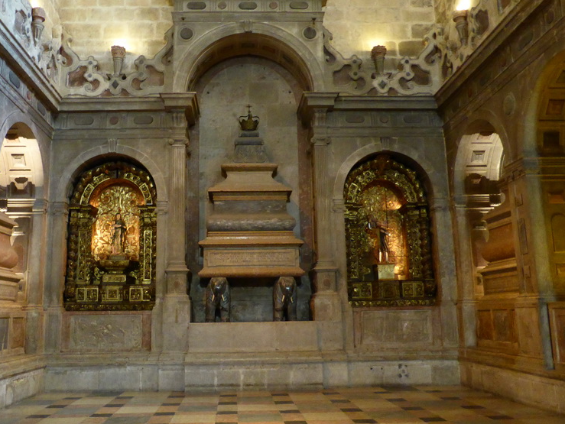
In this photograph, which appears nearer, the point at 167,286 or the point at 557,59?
the point at 557,59

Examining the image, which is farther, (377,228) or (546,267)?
(377,228)

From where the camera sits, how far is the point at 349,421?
609 cm

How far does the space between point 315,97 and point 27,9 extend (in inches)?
179

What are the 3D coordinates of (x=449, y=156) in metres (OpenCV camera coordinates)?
(2.69, -0.91, 9.66)

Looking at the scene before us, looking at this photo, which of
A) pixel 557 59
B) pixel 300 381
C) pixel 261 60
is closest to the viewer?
pixel 557 59

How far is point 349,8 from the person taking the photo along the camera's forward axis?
10.9 metres

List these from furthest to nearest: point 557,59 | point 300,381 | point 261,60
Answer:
point 261,60
point 300,381
point 557,59

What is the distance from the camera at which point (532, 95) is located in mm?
6966

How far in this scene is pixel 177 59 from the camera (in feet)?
31.2

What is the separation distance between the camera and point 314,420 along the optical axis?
20.1ft

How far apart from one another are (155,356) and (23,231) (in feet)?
9.25

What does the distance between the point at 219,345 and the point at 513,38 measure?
5.72 metres

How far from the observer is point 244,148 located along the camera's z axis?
9.93 metres

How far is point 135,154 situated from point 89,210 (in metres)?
1.25

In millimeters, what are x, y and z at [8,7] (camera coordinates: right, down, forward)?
(-3545, -2647, 7323)

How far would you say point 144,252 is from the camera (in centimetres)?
954

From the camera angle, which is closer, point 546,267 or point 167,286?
point 546,267

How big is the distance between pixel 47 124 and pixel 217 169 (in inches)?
118

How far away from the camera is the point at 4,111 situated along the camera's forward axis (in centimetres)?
737

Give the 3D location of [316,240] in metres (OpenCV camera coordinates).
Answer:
(0.54, 0.46, 9.53)

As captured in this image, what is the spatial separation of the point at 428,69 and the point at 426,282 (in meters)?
3.55

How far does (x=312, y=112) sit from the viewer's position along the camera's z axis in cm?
972
